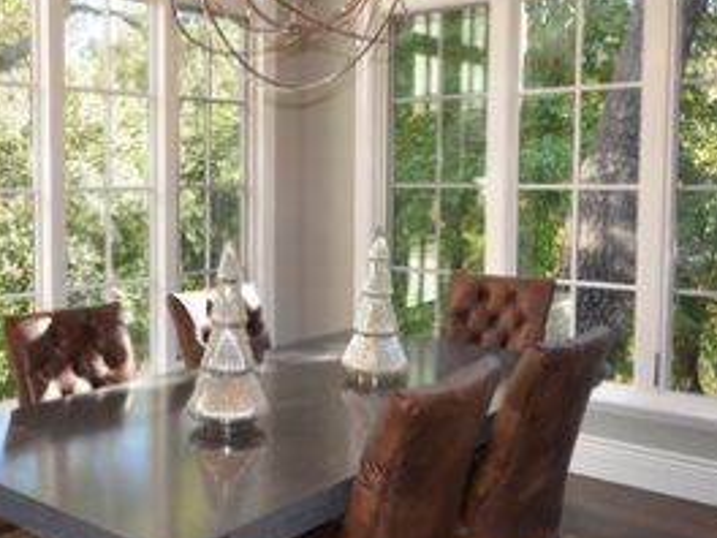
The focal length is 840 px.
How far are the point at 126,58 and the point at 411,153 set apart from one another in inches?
67.4

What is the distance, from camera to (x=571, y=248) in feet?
14.5

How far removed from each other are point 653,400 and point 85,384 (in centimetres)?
266

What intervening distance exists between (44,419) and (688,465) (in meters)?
3.00

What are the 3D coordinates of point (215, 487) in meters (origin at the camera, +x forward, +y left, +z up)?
(1.78, 0.31, -0.46)

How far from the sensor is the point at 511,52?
4.44m

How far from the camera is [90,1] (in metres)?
3.78

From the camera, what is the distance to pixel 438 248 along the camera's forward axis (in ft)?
15.7

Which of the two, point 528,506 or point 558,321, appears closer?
point 528,506

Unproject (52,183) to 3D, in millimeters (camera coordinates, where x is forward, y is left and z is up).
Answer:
(3584, 1369, 382)

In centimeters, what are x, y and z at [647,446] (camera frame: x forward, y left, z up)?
(424, -128, -80)

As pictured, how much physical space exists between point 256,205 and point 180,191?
0.63 m

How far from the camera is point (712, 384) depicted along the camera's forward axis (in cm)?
415

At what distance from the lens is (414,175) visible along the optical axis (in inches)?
191

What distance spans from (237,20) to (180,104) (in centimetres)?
78

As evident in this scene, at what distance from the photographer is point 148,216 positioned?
4171 mm

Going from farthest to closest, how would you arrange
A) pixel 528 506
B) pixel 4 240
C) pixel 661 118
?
1. pixel 661 118
2. pixel 4 240
3. pixel 528 506

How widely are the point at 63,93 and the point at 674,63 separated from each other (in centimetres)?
275

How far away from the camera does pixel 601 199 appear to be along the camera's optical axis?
4316 millimetres

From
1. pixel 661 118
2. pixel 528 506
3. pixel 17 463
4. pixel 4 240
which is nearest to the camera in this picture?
pixel 17 463

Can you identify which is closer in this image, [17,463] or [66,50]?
[17,463]

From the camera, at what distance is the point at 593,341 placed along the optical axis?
241 centimetres
